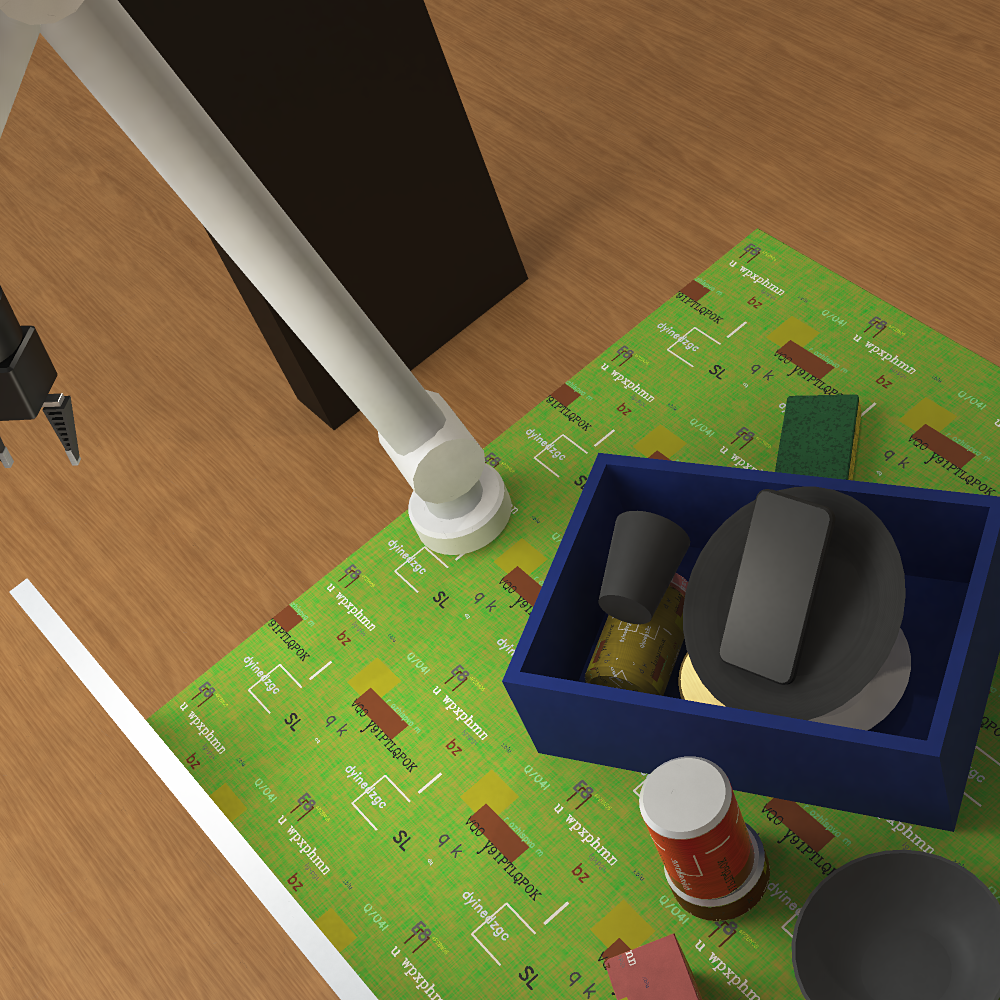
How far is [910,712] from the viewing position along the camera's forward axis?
158.5 cm

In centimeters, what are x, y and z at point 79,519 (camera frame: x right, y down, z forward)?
(-67.6, 3.1, 293.2)

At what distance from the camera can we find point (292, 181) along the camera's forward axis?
8.517 ft

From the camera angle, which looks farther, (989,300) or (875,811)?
(989,300)

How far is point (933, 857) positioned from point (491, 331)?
64.07 inches

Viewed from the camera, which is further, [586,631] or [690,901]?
[586,631]

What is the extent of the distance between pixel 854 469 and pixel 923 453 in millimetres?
67

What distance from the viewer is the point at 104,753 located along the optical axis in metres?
2.610

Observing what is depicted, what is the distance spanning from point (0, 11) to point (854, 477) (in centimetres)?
90.2

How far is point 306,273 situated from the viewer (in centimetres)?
156.4

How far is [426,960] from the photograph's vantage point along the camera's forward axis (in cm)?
157.0

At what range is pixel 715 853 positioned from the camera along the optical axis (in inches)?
56.52

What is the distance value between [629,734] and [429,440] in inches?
14.11

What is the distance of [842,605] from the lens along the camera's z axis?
1.542m

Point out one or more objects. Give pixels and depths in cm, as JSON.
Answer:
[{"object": "can", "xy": [697, 827], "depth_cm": 141.1}, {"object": "cup", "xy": [641, 565], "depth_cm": 160.7}]

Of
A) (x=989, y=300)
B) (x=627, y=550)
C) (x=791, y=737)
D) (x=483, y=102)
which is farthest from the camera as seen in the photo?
(x=483, y=102)

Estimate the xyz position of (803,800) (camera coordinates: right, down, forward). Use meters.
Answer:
(0.259, 0.257, 1.558)

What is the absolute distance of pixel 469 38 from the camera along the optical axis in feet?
11.365
